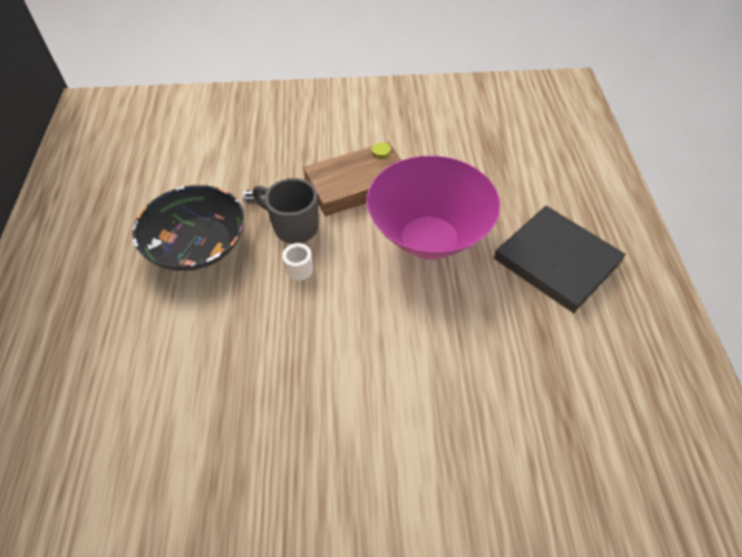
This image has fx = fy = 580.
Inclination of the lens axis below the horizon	53 deg
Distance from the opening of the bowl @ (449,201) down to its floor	7.6cm
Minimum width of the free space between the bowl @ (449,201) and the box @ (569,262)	3.7cm
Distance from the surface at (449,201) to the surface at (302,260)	22.9cm
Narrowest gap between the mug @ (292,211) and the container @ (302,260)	2.6cm
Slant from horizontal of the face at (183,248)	0 deg
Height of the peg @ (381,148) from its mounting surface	1.0cm
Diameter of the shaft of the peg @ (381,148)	2.9cm
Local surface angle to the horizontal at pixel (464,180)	60 deg
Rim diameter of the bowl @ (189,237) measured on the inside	14.6cm
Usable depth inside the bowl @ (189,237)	3.8cm
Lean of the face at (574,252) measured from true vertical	90 deg
